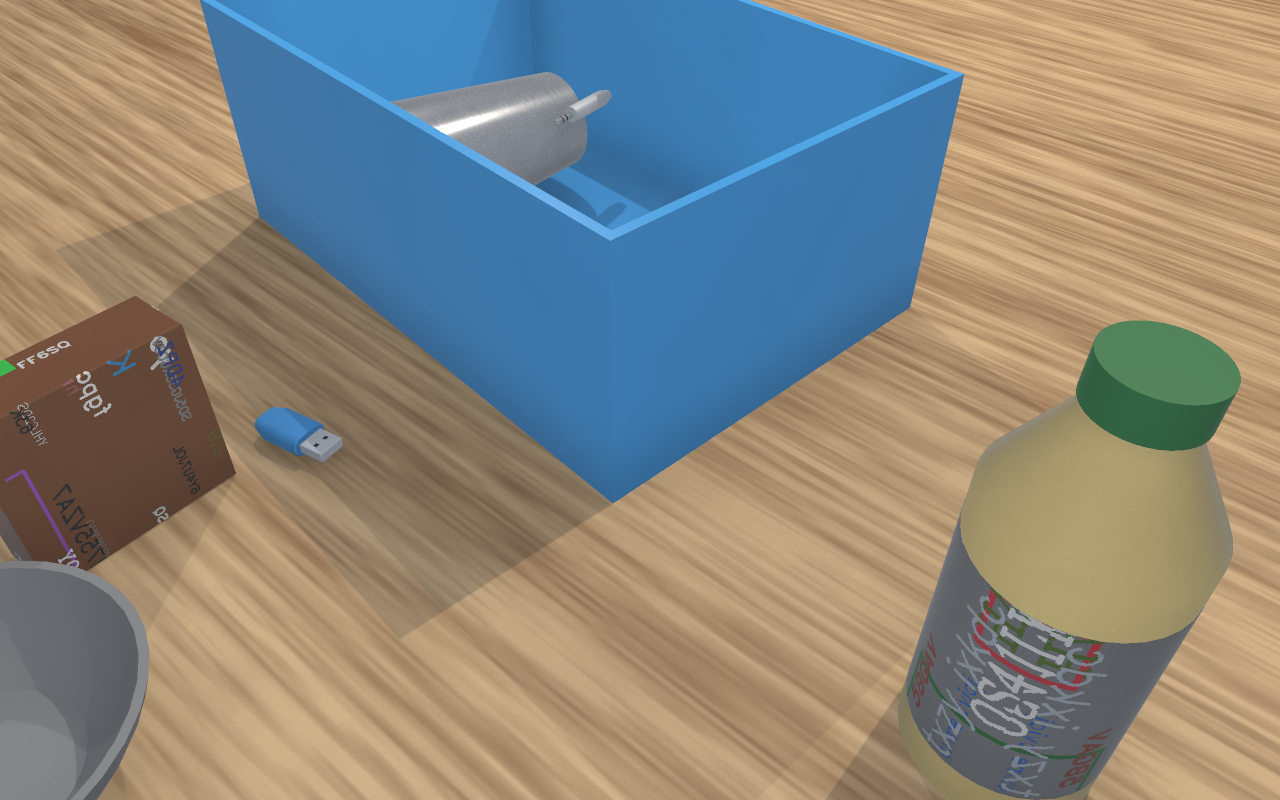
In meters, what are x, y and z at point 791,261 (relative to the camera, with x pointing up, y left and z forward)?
(0.055, -0.060, 0.389)

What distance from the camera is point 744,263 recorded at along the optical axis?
0.366 m

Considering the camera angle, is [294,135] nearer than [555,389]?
No

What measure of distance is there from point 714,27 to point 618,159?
0.123 meters

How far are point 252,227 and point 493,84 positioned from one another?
15.7cm

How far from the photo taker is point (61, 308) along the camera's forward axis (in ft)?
1.577

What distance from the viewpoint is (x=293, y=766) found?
0.300m

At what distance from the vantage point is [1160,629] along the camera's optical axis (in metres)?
0.228

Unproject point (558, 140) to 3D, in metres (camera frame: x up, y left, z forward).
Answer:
(0.141, 0.044, 0.528)

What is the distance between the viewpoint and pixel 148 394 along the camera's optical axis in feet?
1.136

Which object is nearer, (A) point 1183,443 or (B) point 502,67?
(A) point 1183,443

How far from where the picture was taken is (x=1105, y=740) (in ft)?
0.858

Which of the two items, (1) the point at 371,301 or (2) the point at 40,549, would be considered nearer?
(2) the point at 40,549

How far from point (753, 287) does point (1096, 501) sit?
0.182 m

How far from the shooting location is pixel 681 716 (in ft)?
1.030

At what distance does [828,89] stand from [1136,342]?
27.9 centimetres

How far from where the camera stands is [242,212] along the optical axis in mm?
553
